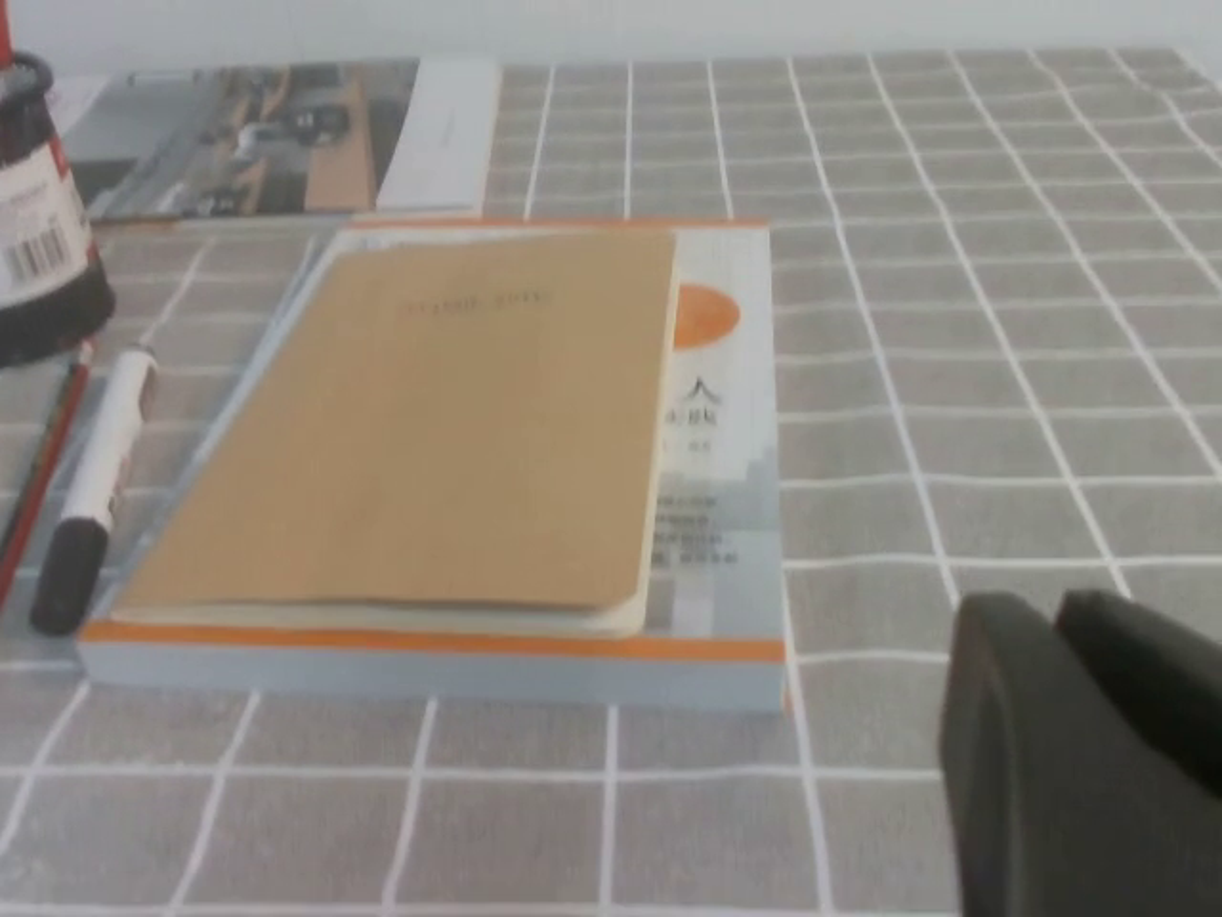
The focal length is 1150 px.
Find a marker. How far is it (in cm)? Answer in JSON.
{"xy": [69, 572], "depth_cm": 33.7}
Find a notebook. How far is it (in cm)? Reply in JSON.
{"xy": [434, 463], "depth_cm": 34.2}
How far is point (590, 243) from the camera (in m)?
0.449
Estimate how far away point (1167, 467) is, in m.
0.371
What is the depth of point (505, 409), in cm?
36.3
